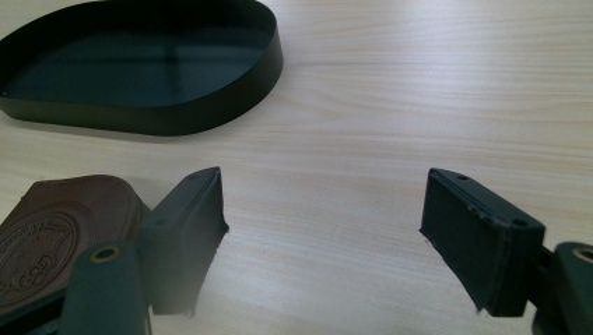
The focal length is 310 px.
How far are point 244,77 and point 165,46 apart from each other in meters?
0.15

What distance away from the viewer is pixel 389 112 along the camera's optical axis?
0.21 meters

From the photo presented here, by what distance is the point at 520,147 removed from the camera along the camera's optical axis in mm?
179

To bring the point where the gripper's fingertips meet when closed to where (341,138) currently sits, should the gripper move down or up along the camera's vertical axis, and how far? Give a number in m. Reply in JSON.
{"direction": "up", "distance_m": 0.025}

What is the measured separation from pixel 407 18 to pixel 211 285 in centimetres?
27.4

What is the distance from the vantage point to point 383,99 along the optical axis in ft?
0.72

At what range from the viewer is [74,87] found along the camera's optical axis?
28.7 cm

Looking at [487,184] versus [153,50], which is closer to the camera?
[487,184]

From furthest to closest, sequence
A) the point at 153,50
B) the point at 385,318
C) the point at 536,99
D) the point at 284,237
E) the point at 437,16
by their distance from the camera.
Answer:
the point at 153,50 > the point at 437,16 > the point at 536,99 > the point at 284,237 > the point at 385,318

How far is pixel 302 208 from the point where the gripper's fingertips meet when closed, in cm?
6.5

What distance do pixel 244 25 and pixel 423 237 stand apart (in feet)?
0.84

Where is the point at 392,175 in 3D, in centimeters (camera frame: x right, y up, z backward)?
(5.7, -0.5, -18.1)

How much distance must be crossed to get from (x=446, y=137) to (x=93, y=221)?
0.21 m

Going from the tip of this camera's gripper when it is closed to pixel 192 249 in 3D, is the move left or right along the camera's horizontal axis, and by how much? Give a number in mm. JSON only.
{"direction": "left", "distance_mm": 34}

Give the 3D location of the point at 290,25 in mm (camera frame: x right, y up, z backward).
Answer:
(-6, 140, -300)

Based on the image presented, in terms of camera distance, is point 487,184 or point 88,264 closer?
point 88,264

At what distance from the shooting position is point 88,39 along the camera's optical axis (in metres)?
0.34

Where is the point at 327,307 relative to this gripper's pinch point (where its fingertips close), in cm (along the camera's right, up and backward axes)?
(0.6, -6.0, -3.0)

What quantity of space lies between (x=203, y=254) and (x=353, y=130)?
0.15 m

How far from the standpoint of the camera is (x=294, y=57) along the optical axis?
265 millimetres

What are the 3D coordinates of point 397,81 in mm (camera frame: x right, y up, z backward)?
(77, 65, -228)

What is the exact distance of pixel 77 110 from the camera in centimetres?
22.8

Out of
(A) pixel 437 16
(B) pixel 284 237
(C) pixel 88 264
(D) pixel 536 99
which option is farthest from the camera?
(A) pixel 437 16

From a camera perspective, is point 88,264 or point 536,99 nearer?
point 88,264

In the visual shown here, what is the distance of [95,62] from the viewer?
30.9 centimetres

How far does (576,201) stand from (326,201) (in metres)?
0.13

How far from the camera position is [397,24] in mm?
274
